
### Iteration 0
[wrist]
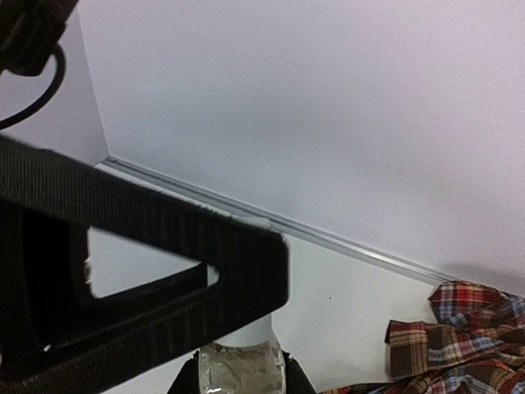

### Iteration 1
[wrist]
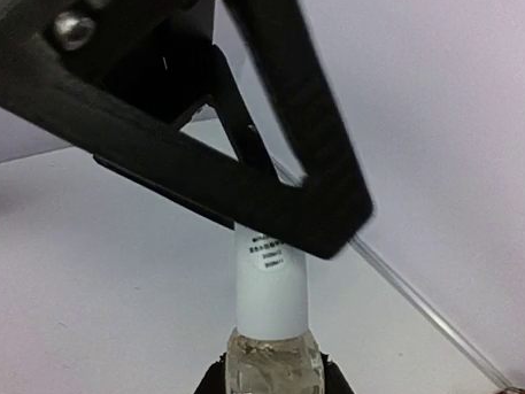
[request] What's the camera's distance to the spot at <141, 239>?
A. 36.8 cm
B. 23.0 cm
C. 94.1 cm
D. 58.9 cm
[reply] D
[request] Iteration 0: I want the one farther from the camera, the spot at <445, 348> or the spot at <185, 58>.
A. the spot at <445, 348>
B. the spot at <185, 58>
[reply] B
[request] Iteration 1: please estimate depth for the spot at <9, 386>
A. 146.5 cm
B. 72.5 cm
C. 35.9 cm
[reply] C
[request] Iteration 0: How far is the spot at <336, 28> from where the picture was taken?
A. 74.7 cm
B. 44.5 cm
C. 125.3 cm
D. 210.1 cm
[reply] B
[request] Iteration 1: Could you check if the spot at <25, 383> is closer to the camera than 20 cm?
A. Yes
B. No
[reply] B
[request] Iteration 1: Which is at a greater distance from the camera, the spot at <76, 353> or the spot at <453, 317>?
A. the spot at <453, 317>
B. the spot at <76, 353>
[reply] A
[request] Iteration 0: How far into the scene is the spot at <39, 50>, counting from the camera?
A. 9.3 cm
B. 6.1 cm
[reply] A
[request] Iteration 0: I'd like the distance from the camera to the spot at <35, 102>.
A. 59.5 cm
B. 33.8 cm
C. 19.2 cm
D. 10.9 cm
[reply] A
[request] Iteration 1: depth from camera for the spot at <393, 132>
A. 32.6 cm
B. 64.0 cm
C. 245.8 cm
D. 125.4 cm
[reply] B
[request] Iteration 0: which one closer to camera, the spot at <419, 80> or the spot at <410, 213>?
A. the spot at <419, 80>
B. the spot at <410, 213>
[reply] A
